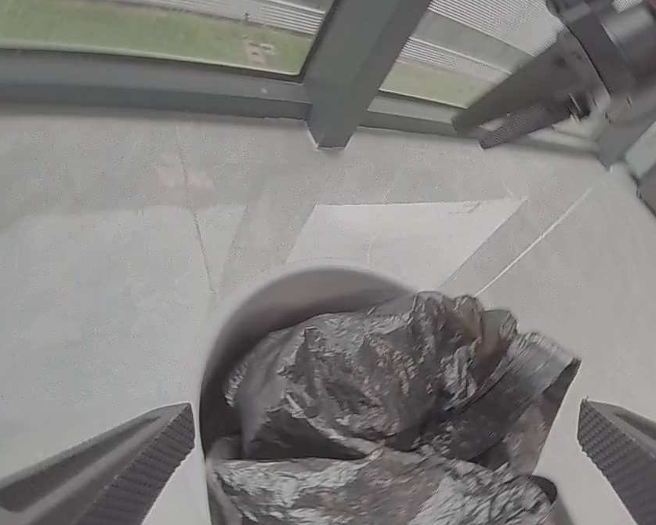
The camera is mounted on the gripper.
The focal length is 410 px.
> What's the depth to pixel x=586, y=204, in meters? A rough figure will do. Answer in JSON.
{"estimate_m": 1.16}
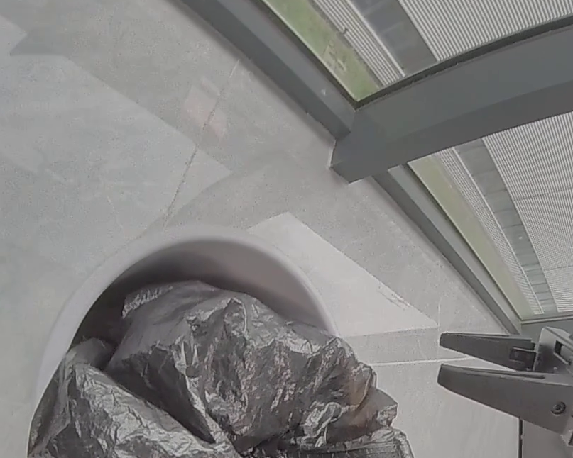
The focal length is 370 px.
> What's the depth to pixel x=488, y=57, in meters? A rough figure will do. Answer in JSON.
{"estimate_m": 0.56}
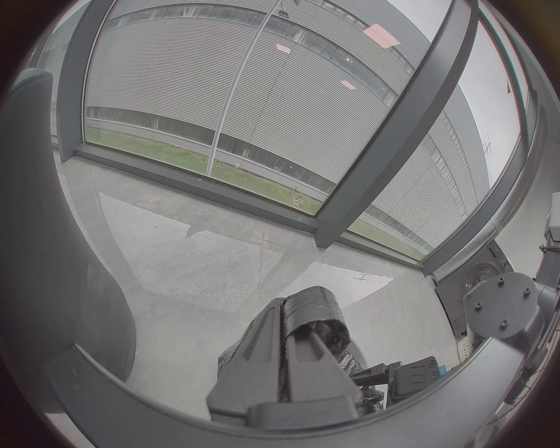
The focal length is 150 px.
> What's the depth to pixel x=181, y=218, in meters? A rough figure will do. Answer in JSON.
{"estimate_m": 0.46}
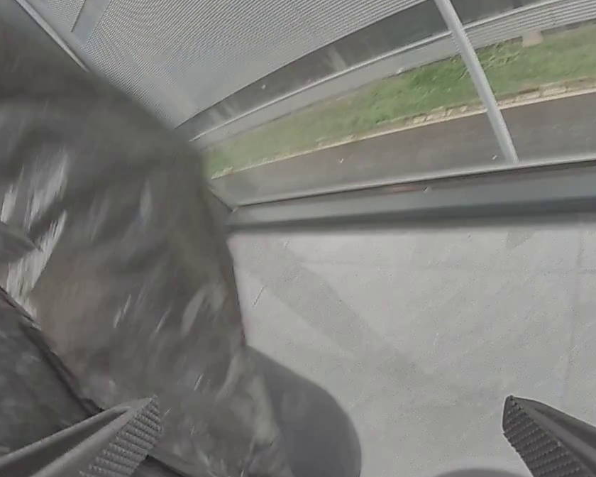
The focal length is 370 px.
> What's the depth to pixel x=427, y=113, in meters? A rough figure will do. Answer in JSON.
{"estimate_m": 0.61}
